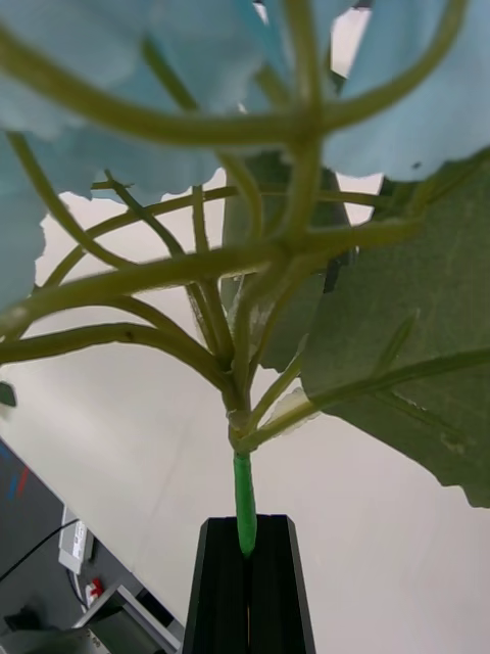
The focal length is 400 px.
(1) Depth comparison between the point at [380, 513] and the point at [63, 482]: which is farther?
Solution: I think the point at [63, 482].
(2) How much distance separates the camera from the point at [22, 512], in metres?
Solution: I'd say 1.859 metres.
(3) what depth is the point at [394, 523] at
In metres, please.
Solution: About 0.378 metres from the camera.
